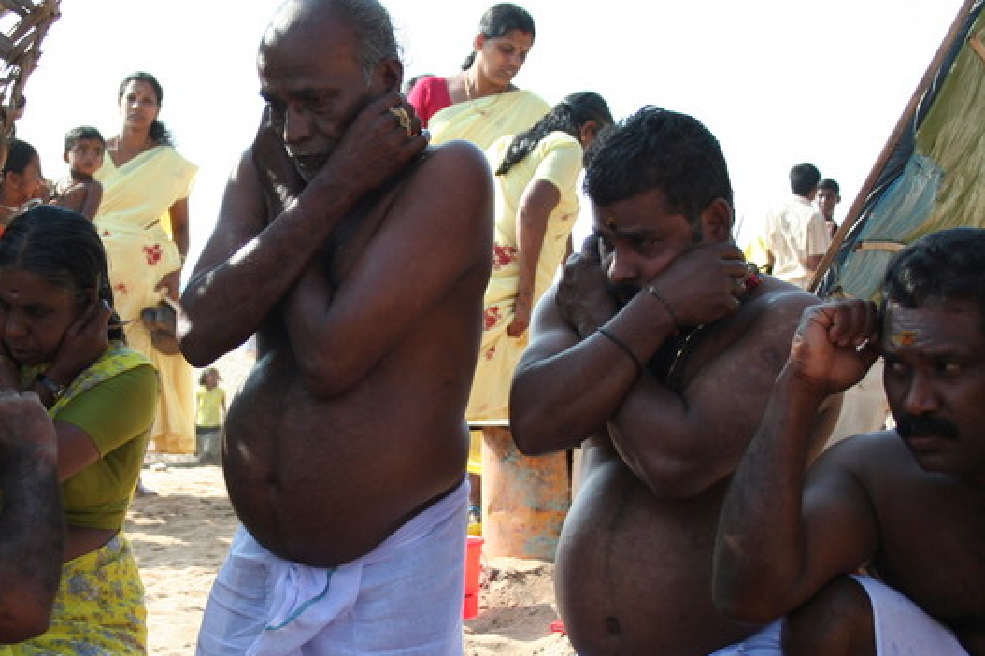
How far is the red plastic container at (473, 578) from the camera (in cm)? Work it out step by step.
Edge pixels: (474, 534), (471, 620)
Physical size ≈ 36.3 cm
Size in the image = √((474 − 471)² + (620 − 534)²) = 86 px
Focal length ≈ 1530 px
Distance = focal length × physical size / size in the image = 1530 × 36.3 / 86 = 645.8 cm
